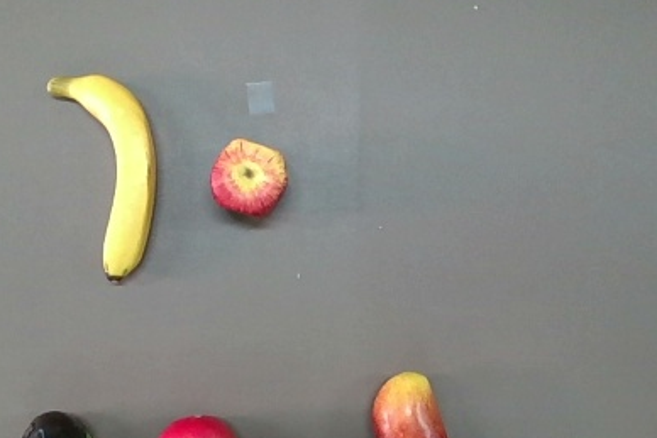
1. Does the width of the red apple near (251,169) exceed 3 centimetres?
Yes.
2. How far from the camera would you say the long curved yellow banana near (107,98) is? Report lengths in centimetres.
Roughly 57.9 centimetres.
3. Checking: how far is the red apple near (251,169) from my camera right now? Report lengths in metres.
It's 0.554 metres away.
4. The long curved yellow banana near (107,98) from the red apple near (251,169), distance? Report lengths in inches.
5.8 inches or so.
